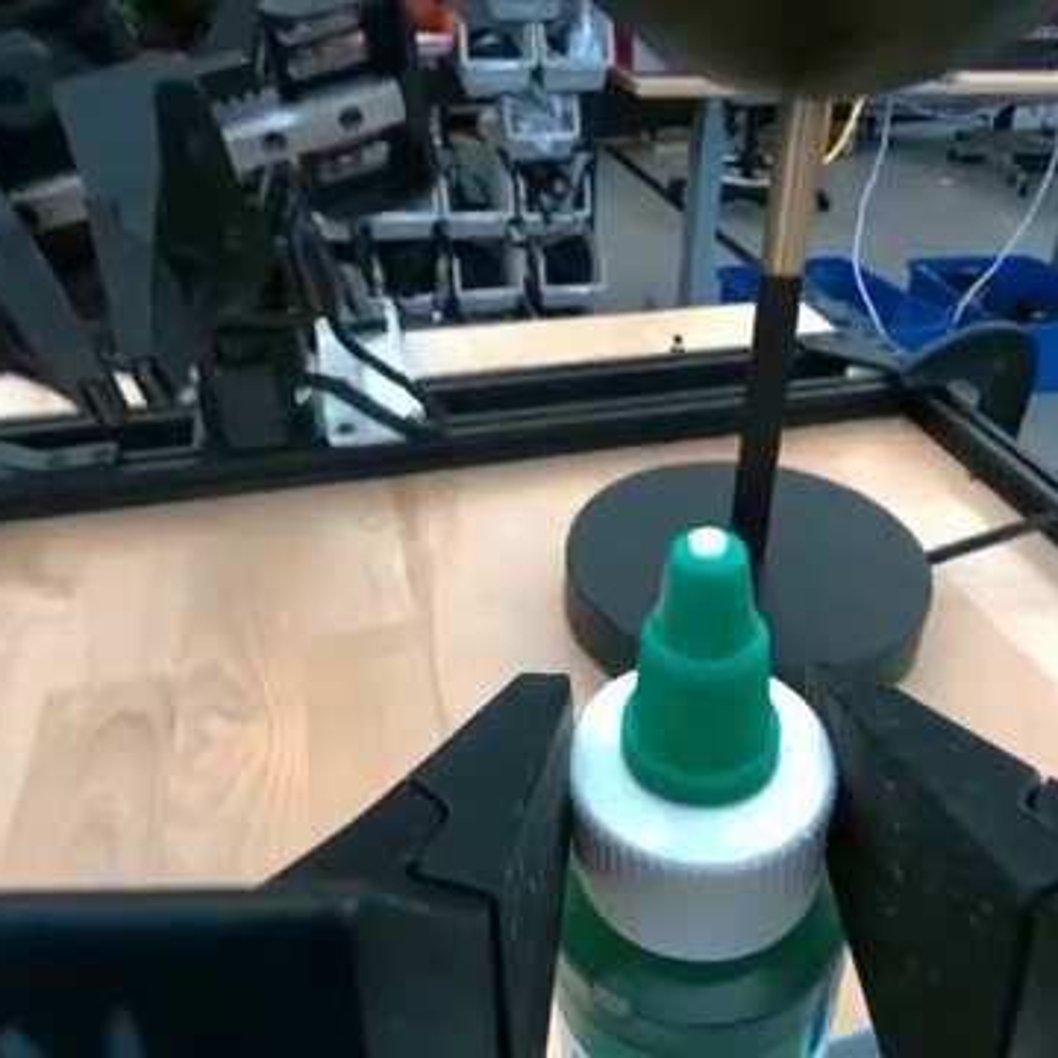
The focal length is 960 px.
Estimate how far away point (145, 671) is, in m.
0.365
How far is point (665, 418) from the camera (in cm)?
51.3
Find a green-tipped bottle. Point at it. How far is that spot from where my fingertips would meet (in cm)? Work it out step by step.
Where the fingertips would meet: pixel (690, 695), depth ≈ 10.9 cm
Green-tipped bottle: pixel (700, 930), depth ≈ 8.3 cm
Forward = object depth - fingertip depth = 8.3 - 10.9 = -2.6 cm
Right of the fingertips ≈ -0.2 cm
Down from the fingertips ≈ 1.6 cm
Straight-line distance = √(forward² + right² + down²) = √((-2.6)² + (-0.2)² + 1.6²) = 3.1 cm
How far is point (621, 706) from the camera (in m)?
0.092
